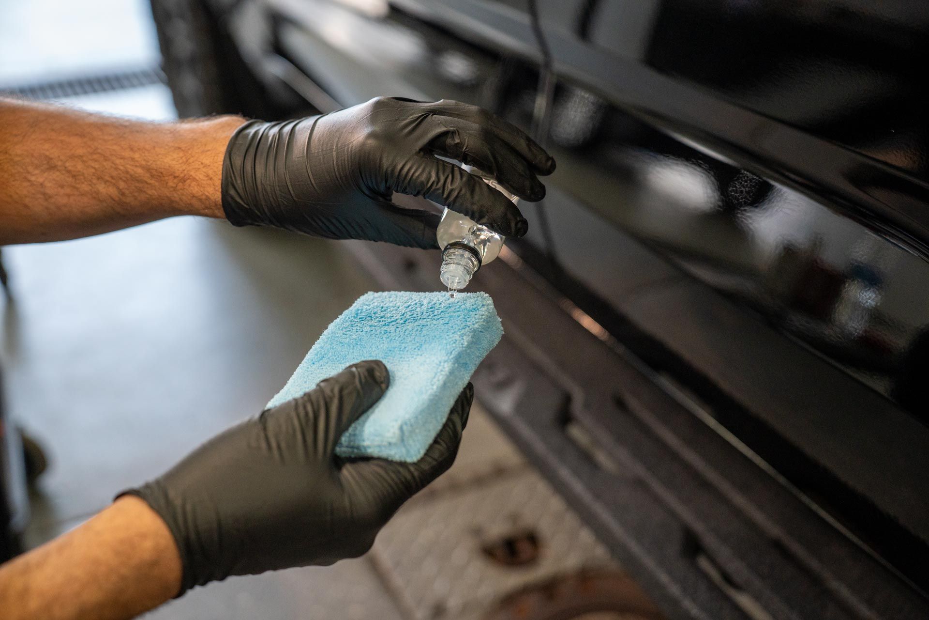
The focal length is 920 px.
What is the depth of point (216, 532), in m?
0.482
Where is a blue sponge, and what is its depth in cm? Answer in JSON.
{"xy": [411, 361], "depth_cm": 52.2}
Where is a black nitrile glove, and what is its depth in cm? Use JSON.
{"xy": [292, 484], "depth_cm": 48.8}
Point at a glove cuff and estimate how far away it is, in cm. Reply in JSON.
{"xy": [175, 530], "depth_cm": 47.7}
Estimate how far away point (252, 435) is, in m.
0.495
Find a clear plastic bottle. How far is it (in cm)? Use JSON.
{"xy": [467, 241], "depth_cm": 57.5}
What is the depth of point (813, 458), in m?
0.579
